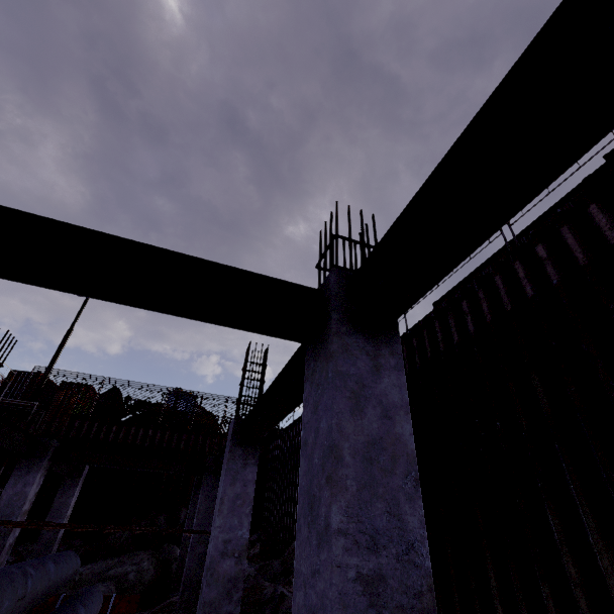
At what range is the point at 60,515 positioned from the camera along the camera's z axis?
12315 mm

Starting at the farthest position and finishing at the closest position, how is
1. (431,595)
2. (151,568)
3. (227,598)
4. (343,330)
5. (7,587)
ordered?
(151,568)
(227,598)
(7,587)
(343,330)
(431,595)

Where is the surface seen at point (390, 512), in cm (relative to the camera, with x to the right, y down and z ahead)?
(49, 121, 188)

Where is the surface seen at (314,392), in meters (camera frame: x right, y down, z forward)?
(0.06, 0.67, 2.49)

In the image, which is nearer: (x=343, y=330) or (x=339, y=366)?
(x=339, y=366)

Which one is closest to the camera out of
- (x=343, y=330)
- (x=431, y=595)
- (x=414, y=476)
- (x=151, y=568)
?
(x=431, y=595)

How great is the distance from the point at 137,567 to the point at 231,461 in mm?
12399

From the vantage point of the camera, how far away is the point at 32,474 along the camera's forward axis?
8.93 m

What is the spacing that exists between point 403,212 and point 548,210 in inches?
371

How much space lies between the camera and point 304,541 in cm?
203

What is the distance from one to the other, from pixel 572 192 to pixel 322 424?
1003cm

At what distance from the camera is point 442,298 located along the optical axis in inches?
489

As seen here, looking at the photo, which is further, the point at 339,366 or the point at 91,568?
the point at 91,568

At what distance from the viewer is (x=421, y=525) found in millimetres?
1905

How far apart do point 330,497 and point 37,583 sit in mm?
5734

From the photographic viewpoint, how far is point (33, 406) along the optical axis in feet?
59.3

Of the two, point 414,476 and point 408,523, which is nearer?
point 408,523

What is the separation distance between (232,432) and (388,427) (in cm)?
511

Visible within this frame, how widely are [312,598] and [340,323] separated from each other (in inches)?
64.8

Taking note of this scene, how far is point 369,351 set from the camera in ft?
8.04

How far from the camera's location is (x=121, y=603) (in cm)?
902

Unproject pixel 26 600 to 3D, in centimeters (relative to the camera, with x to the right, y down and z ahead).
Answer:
(-374, 394, 436)

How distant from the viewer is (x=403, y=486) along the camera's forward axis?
1992 millimetres
